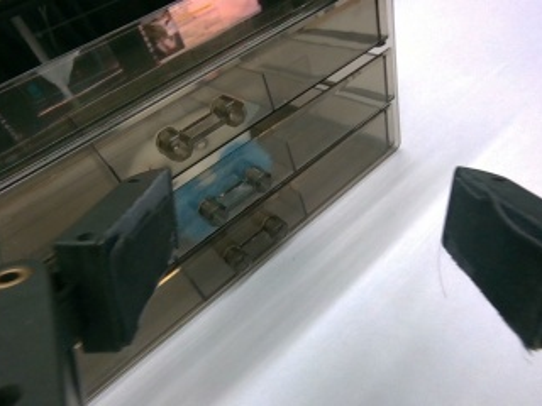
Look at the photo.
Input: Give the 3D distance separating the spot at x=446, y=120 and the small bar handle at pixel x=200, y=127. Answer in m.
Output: 0.180 meters.
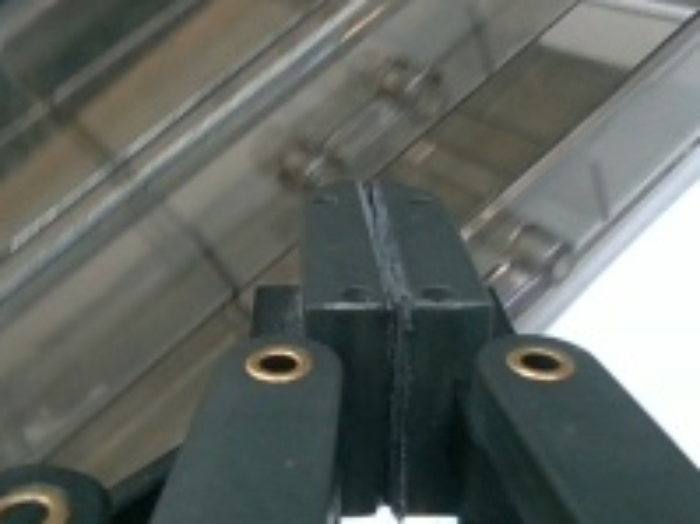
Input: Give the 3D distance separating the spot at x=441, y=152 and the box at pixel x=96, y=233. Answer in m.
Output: 0.074 meters.
